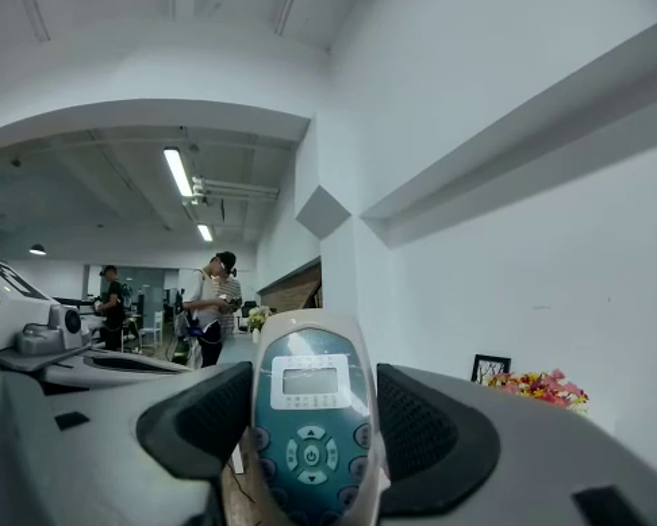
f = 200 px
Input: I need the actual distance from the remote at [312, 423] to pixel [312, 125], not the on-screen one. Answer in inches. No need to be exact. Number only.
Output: 51
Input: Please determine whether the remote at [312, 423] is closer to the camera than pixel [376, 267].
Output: Yes
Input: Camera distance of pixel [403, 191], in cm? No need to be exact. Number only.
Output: 71
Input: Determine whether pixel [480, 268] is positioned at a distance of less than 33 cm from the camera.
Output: No
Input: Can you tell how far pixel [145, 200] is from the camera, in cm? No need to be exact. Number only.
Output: 335
